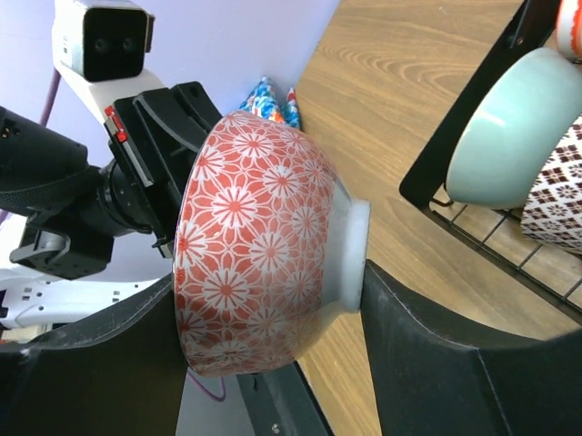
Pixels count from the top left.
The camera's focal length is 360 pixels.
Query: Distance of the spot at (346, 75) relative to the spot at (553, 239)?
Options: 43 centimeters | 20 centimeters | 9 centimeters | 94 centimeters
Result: 43 centimeters
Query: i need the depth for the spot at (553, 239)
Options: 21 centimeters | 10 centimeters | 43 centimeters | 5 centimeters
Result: 21 centimeters
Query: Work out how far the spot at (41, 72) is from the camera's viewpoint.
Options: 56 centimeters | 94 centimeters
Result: 56 centimeters
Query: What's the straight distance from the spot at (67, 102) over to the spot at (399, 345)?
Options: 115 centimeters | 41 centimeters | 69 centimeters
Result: 69 centimeters
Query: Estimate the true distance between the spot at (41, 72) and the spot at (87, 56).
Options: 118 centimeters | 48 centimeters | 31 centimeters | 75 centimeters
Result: 48 centimeters
